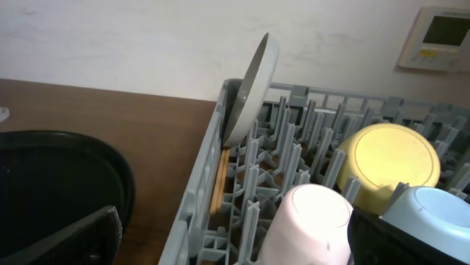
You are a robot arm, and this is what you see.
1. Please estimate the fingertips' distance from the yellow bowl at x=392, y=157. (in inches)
10.5
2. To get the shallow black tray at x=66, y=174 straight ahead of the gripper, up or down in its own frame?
down
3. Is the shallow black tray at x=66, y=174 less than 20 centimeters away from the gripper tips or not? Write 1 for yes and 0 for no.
0
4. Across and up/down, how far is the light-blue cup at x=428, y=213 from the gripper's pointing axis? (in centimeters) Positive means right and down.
(+15.6, +6.6)
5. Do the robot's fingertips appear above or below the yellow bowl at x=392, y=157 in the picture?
below
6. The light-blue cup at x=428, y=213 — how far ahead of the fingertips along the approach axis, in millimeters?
74
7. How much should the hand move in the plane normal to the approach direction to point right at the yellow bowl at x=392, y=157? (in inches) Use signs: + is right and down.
(+7.4, +2.9)
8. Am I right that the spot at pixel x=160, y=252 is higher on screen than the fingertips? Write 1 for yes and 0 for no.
0
